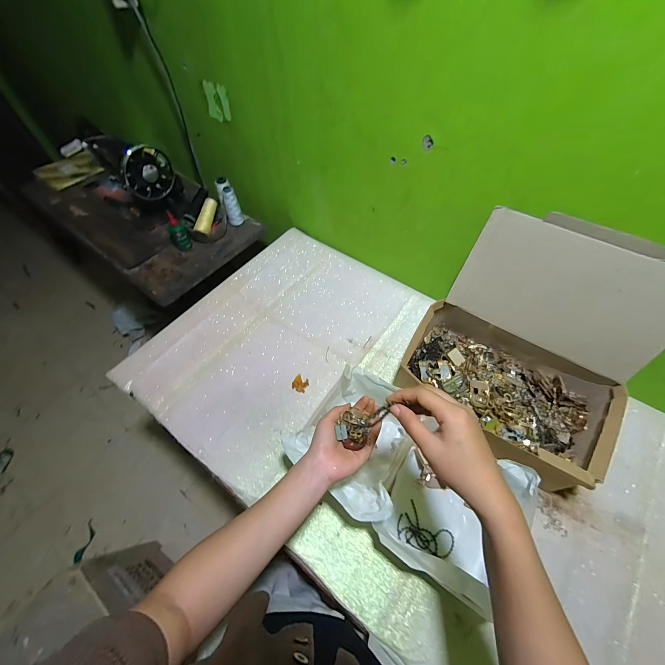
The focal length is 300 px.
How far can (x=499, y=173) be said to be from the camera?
1.591 feet

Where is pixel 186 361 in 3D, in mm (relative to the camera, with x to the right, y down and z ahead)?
(-327, 66, 669)

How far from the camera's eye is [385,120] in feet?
1.760

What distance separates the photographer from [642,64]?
0.335 m

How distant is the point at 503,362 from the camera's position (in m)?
0.628

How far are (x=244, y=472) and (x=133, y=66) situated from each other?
1143 millimetres

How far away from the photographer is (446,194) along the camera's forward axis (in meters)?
0.557

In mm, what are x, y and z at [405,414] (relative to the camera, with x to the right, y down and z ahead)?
(73, 83, 306)

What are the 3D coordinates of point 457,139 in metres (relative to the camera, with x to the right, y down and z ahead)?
(0.202, -0.312, 0.489)

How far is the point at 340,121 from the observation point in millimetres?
589

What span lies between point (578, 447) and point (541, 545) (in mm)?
169

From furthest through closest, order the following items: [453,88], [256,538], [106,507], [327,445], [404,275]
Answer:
[106,507]
[404,275]
[453,88]
[327,445]
[256,538]

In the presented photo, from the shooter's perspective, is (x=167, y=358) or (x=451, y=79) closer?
(x=451, y=79)

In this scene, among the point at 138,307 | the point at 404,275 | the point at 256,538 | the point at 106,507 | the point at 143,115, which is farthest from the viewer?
the point at 138,307

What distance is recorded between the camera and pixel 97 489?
1.148 m

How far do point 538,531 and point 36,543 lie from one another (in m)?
1.625

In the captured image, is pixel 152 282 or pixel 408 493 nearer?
pixel 408 493

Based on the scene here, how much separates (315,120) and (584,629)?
95.6 cm

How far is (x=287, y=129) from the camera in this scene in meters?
0.683

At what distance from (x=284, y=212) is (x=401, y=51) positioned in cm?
51.0

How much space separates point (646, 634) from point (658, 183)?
0.600 metres

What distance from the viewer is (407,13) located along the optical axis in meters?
0.417
